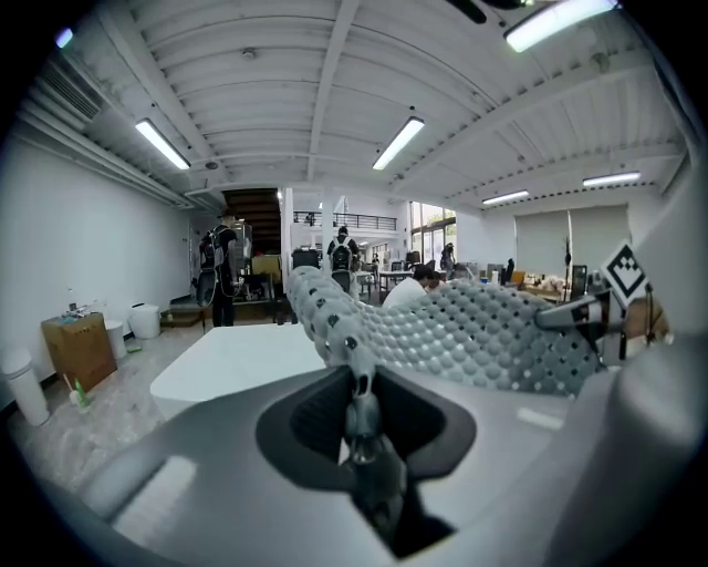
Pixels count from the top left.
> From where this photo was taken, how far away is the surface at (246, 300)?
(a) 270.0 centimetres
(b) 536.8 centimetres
a
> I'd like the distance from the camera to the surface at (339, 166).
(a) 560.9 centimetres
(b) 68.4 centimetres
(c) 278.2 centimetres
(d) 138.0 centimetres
c
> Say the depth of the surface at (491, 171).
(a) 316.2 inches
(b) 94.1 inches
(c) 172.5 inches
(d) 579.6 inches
b
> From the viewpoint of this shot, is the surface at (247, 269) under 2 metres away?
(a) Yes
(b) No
b
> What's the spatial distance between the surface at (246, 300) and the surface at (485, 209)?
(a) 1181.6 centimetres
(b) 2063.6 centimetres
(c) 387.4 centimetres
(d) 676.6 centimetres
d
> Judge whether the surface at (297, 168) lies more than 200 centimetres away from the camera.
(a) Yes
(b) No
a
